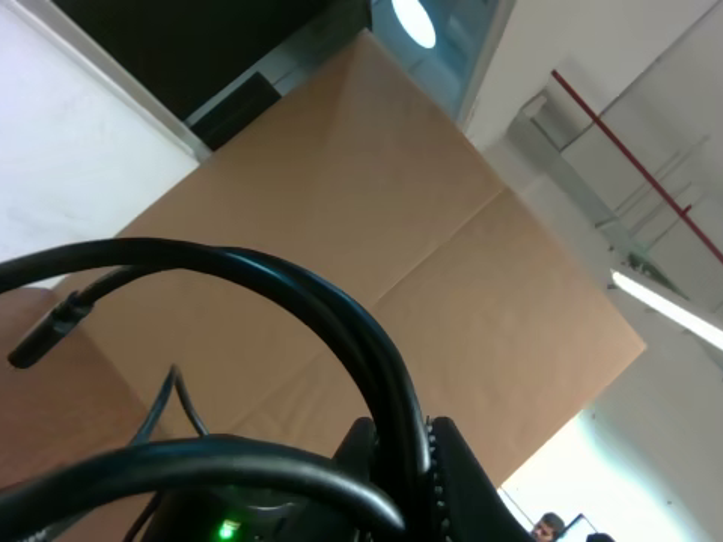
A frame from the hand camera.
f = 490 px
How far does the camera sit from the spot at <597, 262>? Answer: 126.1 inches
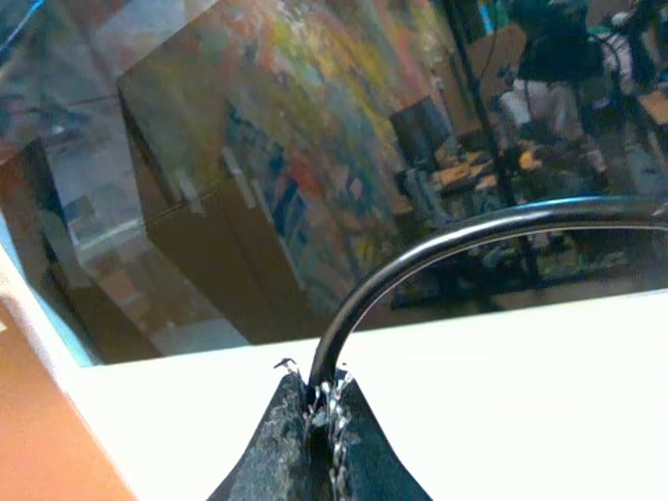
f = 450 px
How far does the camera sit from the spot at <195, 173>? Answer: 28.0 inches
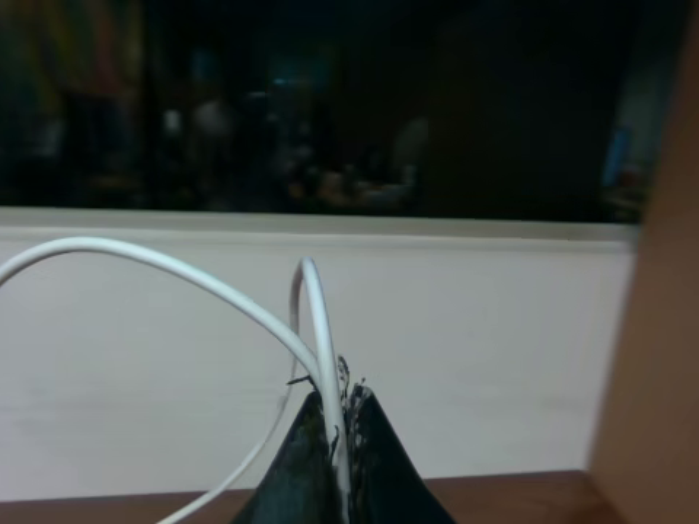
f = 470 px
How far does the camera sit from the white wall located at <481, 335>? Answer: 25.3 inches
